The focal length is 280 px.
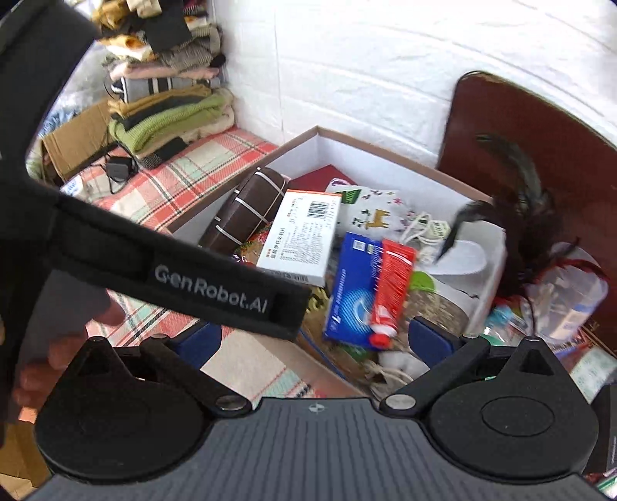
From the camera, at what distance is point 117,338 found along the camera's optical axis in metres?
0.322

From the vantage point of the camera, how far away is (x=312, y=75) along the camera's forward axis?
1.363 ft

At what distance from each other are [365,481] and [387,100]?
1.367 feet

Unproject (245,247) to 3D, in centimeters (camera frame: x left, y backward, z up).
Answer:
(8.2, -32.8, 0.1)

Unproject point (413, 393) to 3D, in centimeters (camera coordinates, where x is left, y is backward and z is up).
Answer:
(-2.3, -6.0, -3.5)

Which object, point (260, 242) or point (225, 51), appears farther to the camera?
point (225, 51)

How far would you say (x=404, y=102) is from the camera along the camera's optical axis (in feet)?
1.121

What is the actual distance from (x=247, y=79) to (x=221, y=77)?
0.101 meters

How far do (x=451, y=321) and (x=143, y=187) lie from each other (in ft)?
1.987

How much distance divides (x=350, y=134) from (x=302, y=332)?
33.3 centimetres

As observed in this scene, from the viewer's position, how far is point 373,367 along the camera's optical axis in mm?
236

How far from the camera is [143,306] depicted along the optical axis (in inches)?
14.02

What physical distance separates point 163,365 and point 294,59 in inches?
19.64

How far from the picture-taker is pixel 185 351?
9.1 cm

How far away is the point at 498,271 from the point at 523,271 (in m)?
0.048

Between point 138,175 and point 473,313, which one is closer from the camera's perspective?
point 473,313

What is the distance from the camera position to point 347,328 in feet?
0.806

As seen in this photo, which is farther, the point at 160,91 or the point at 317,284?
the point at 160,91

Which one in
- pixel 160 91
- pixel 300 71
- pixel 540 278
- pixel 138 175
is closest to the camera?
pixel 540 278

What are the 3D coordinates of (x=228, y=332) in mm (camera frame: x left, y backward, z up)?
(107, -333, -103)

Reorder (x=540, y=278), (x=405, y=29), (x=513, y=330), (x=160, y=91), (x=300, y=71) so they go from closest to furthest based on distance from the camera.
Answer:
(x=540, y=278) < (x=405, y=29) < (x=513, y=330) < (x=300, y=71) < (x=160, y=91)

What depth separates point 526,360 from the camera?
0.226 feet

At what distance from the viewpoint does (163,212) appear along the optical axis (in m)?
0.476
